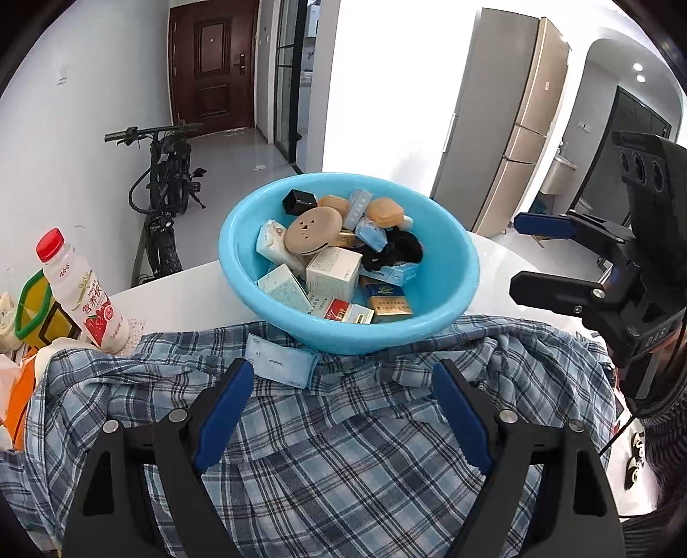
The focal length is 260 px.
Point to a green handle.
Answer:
[30,308]

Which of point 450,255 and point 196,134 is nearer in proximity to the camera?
point 450,255

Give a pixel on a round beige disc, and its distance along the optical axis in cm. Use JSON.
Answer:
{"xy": [314, 229], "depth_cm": 33.3}

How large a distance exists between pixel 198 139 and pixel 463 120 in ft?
11.106

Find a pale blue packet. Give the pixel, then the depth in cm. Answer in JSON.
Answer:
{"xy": [279, 363], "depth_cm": 26.8}

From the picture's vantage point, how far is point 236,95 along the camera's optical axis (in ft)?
8.985

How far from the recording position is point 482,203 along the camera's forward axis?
61.98 inches

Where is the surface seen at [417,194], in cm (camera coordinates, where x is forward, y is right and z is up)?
(38.0, 11.5, 14.9)

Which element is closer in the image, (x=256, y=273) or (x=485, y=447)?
(x=485, y=447)

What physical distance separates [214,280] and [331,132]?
4.229ft

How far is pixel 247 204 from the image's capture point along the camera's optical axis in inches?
12.33

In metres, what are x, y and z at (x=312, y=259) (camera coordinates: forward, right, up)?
(0.339, -0.040, 0.040)

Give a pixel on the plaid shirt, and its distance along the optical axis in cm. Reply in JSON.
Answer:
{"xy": [343, 454], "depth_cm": 23.5}

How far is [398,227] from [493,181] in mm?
1511

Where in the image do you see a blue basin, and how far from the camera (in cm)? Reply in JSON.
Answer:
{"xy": [451, 262], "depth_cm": 31.9}

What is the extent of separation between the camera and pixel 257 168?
2262 mm

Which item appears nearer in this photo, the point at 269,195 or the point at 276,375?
the point at 276,375

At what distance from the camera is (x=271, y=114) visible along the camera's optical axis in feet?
8.317

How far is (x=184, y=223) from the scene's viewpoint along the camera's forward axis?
1.623 m

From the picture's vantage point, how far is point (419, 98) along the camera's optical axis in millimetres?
1292

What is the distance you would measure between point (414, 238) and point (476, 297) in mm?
163

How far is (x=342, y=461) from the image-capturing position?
229 mm

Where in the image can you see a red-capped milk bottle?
(81, 296)
